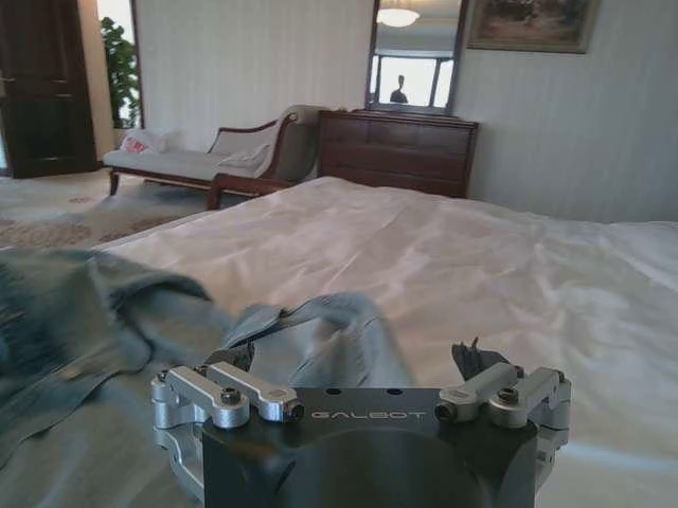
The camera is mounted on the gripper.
In camera coordinates, the spot at (394, 203) has a depth of 1.35 m.
In camera coordinates, the spot at (235, 108) has a depth of 3.84 m.
In camera coordinates, the spot at (604, 249) has a depth of 1.14 m.
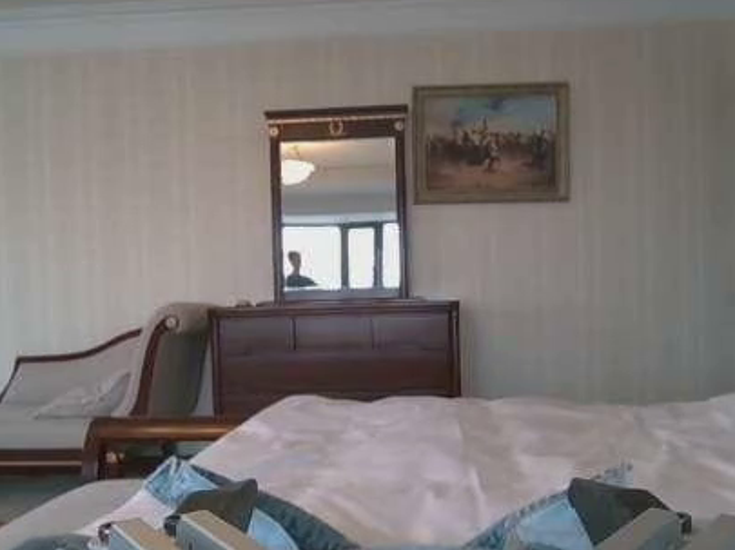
In camera coordinates, the spot at (563, 11) has a depth of 3.80 m.
In camera coordinates, the spot at (688, 42) has a depth of 3.76 m.
In camera coordinates, the spot at (20, 294) has a depth of 3.86 m.
